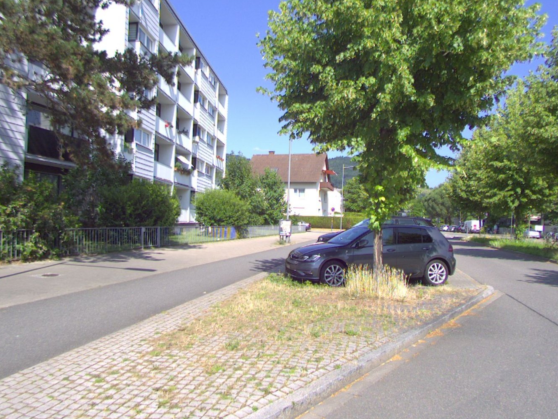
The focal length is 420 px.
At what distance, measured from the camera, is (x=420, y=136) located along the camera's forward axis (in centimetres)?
736

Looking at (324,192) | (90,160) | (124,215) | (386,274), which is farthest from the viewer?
(324,192)

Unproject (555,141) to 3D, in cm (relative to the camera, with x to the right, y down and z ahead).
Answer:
(1025, -241, 1641)

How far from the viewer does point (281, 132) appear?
803 centimetres

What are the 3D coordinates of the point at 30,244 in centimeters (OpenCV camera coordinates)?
(-621, 83, 1000)

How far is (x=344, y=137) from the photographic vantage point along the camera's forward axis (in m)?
7.27

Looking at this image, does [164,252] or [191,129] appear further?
[191,129]

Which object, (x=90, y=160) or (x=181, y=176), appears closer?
(x=90, y=160)

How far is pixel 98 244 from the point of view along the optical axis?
1542 centimetres

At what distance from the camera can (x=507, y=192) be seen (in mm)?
26165

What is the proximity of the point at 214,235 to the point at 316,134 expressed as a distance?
17721mm

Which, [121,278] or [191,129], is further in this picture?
[191,129]

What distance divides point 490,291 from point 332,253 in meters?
3.27

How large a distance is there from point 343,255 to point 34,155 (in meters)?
14.1

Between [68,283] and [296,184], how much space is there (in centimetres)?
5574

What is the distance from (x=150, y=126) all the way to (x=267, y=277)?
1704 centimetres

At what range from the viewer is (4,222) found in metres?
10.3

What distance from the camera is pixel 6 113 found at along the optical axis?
15.5 meters

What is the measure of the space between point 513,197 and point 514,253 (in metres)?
6.10

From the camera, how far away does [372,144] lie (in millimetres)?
7697

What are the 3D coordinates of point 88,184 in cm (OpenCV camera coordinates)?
(-782, -99, 1666)

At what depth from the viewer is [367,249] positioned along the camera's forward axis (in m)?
9.89

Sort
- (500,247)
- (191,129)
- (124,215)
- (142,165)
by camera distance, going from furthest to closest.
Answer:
(191,129)
(500,247)
(142,165)
(124,215)
